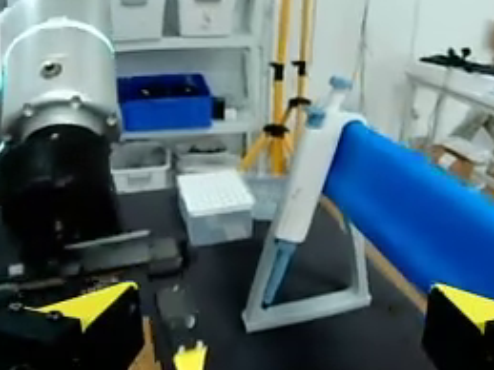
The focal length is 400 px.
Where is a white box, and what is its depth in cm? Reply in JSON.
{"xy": [216, 199], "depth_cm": 61.2}
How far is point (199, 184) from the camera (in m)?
0.654
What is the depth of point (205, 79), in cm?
236.1
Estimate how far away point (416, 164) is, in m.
0.252
